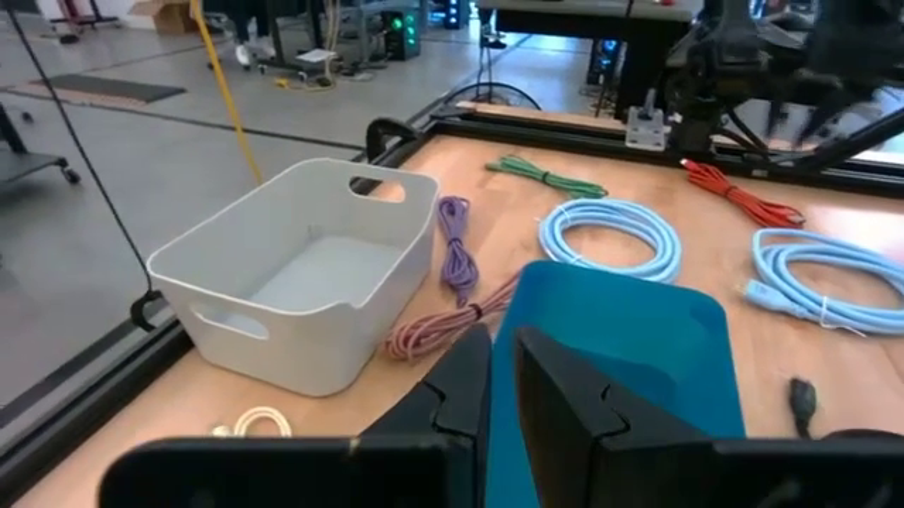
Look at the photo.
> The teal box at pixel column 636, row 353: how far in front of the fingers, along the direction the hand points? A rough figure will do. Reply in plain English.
The along-axis distance from the fingertips to the teal box at pixel column 636, row 353 works out to 0.19 m.
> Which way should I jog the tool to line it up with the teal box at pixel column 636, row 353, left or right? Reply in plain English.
The teal box at pixel column 636, row 353 lies to the gripper's right.
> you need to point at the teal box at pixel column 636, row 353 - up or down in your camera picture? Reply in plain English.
For the jaws to point directly at the teal box at pixel column 636, row 353, the camera frame direction is down.
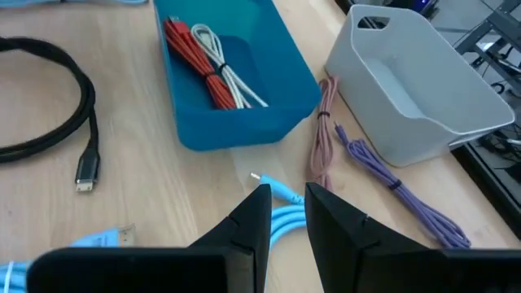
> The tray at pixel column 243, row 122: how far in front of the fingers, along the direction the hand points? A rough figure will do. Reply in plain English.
The along-axis distance from the fingertips to the tray works out to 0.11 m.
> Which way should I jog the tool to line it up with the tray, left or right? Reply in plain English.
The tray lies to the gripper's left.
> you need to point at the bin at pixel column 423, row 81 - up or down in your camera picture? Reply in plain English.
For the jaws to point directly at the bin, the camera frame direction is up.
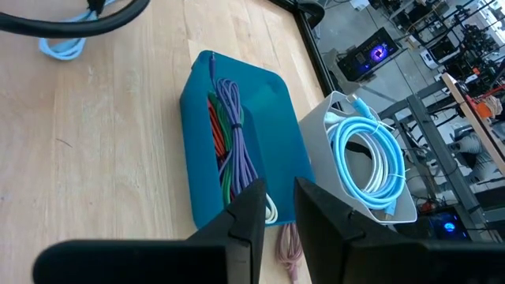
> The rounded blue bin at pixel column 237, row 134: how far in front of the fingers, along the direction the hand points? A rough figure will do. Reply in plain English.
The along-axis distance from the fingertips to the rounded blue bin at pixel column 237, row 134 works out to 0.17 m.
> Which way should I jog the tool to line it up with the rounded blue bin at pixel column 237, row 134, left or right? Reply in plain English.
The rounded blue bin at pixel column 237, row 134 lies to the gripper's left.
